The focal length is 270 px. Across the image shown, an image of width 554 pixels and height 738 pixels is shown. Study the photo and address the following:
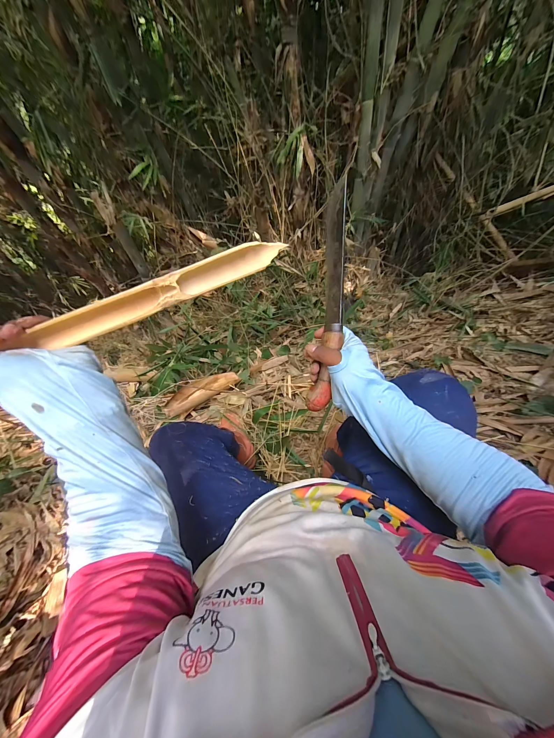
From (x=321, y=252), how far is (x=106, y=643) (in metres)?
2.24

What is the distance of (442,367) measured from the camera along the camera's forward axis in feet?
3.80

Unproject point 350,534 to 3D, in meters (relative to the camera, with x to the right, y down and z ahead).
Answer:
(0.072, 0.162, 0.260)

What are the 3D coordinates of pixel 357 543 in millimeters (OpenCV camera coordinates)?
(77, 166, 254)

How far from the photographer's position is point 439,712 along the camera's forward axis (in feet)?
0.40

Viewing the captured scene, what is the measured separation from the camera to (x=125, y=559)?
10.69 inches

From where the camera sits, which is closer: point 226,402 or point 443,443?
point 443,443

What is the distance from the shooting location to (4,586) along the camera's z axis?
2.773 feet

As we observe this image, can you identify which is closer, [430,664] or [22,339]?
[430,664]

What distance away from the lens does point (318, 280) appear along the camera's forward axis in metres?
2.08

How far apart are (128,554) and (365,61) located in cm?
254.5

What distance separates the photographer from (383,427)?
1.172ft

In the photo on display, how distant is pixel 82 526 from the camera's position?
271 mm

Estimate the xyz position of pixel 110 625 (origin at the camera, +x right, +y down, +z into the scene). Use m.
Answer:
(-0.130, 0.200, 0.208)

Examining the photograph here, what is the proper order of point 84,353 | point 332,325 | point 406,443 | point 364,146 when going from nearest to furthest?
point 84,353
point 406,443
point 332,325
point 364,146

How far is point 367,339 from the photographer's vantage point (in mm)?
1911

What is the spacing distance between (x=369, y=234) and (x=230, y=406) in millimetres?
2124

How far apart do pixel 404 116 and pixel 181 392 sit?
2.52 meters

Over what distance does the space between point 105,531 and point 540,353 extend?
1.61 m

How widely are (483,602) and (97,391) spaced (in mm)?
368

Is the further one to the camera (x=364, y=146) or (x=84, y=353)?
(x=364, y=146)

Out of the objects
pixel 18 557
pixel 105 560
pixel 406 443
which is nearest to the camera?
pixel 105 560

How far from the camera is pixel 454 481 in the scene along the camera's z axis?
0.32 metres
